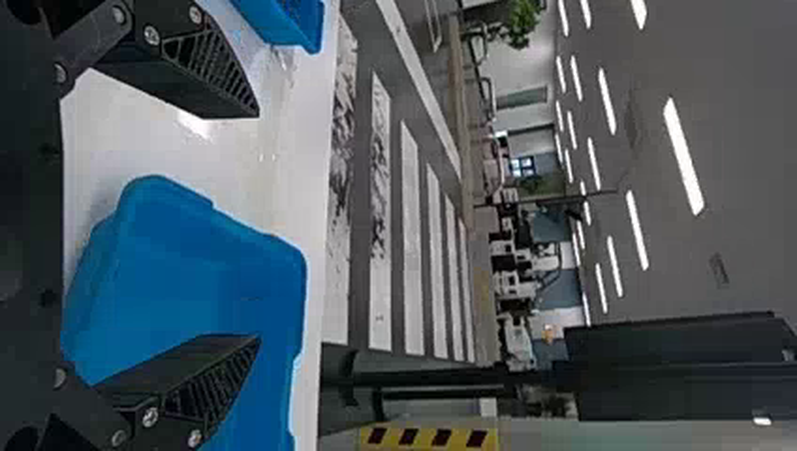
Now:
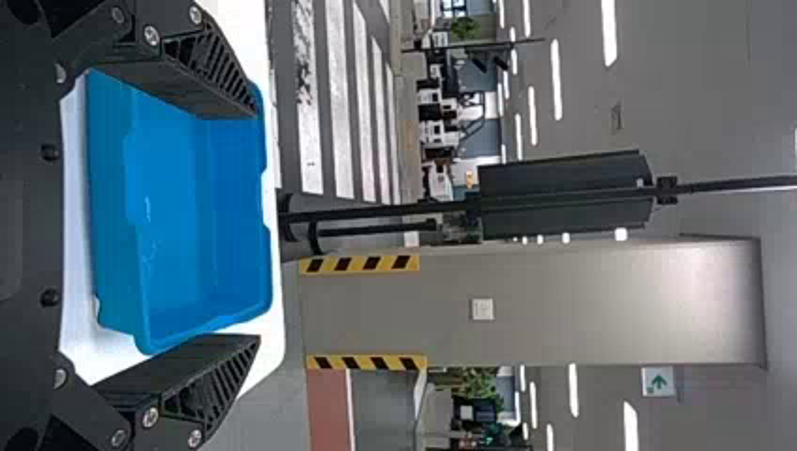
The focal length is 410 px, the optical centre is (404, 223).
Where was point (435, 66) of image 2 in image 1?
[506, 219]
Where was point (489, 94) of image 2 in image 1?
[564, 245]
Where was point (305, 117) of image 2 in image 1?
[377, 270]
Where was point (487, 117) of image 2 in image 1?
[564, 267]
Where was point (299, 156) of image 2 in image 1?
[368, 311]
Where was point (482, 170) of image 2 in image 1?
[570, 332]
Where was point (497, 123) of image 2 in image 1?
[574, 273]
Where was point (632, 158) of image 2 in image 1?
[769, 323]
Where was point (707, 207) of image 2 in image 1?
out of view
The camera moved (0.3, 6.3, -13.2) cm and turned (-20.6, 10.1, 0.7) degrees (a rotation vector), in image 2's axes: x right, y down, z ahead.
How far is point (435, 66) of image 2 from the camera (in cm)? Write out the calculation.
Match in image 1: (506, 219)
Lens distortion: small
Corrected for the turn = (506, 219) rotated by (20.6, -10.1, -0.7) degrees = (434, 65)
Disparity in x = 434 − 435 = -1 px, too small to triangulate
Depth ≈ 933.9 cm
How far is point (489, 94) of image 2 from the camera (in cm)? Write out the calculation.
Match in image 1: (564, 245)
Lens distortion: small
Corrected for the turn = (564, 245) rotated by (20.6, -10.1, -0.7) degrees = (489, 94)
Disparity in x = 489 − 489 = 0 px, too small to triangulate
Depth ≈ 973.1 cm
